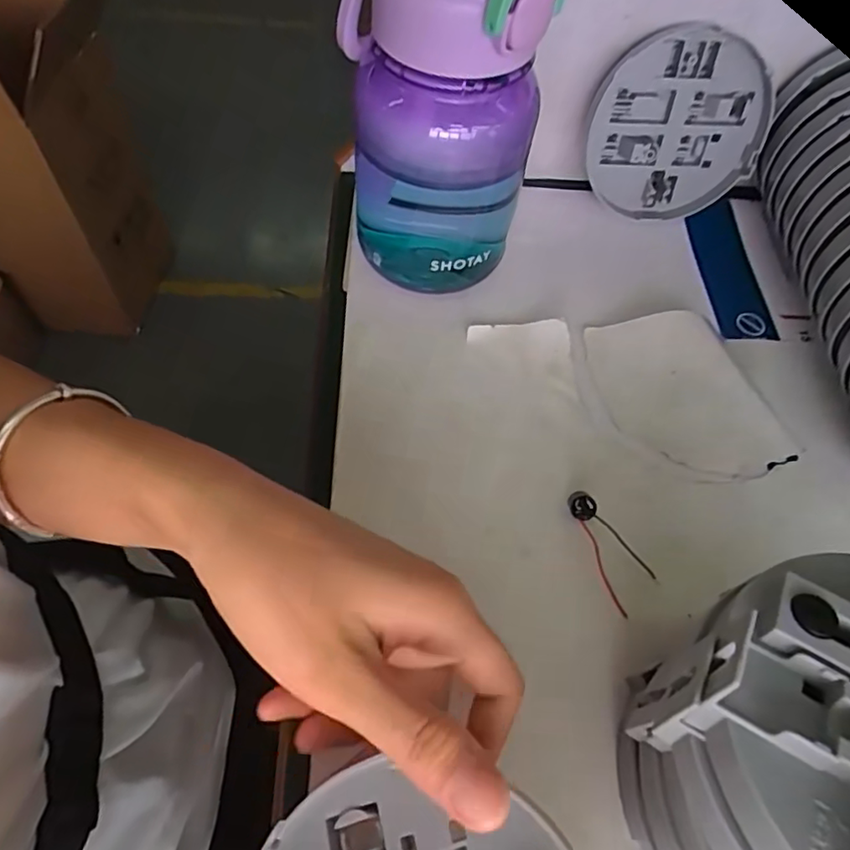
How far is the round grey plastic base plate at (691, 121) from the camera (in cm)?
35.5
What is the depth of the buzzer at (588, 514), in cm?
26.9
